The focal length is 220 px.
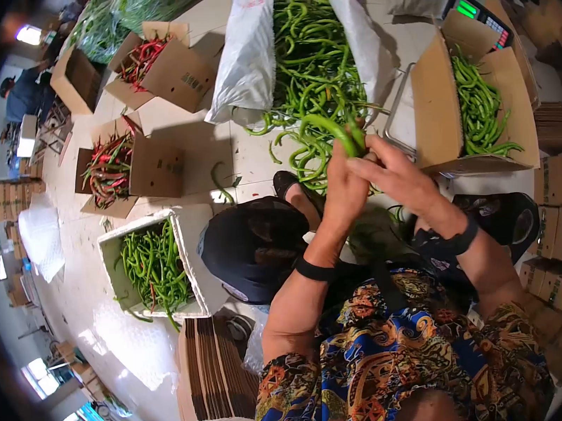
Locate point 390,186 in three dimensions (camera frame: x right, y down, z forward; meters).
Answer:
(0.128, -0.028, 0.230)

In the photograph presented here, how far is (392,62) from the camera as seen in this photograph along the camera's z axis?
1.987 feet

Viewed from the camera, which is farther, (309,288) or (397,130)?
(397,130)

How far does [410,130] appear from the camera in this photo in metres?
0.55

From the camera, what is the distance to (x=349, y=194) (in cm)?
26.1

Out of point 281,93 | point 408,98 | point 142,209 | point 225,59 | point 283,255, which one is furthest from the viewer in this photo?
point 142,209

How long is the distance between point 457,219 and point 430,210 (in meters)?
0.04

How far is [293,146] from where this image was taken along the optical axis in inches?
28.01

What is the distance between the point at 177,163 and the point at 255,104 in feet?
1.32

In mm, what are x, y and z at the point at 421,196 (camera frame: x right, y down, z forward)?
(165, -16, 215)

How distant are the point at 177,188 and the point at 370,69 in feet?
2.70

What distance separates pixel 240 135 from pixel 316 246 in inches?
23.62

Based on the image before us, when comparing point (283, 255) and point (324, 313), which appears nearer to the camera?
point (283, 255)

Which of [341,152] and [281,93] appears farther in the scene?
[281,93]

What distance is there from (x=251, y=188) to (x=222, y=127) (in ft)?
0.87

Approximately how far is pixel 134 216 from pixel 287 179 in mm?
779

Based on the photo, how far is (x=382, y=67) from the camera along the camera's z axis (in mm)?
555

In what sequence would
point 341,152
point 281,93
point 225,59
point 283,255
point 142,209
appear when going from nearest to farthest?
point 341,152
point 283,255
point 225,59
point 281,93
point 142,209

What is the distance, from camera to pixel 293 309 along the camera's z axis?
0.30 metres

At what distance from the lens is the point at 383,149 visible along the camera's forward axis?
248 millimetres

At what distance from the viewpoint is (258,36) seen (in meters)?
0.45

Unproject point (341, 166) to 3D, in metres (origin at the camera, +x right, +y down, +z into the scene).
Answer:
(0.078, -0.058, 0.269)

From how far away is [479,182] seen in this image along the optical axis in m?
0.54
